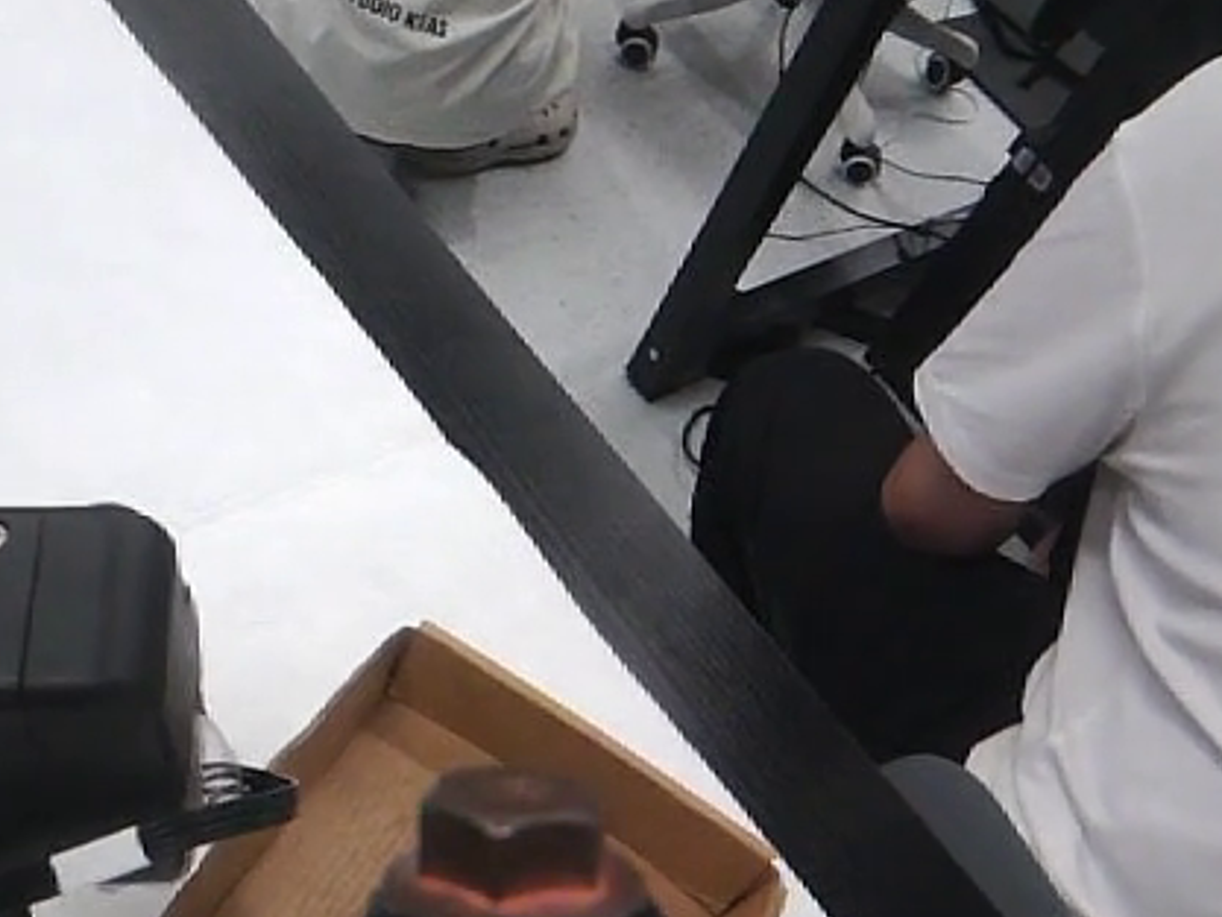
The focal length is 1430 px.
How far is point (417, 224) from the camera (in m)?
0.686
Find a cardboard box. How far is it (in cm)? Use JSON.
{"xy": [429, 707], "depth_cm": 53.0}
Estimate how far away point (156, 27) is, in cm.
70.7
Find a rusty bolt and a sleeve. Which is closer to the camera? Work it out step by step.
Rusty bolt: at (505, 833), depth ≈ 10.4 cm
Sleeve: at (1032, 385), depth ≈ 69.4 cm
Depths: 10.4 < 69.4
Answer: rusty bolt
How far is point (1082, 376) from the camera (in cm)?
67.2
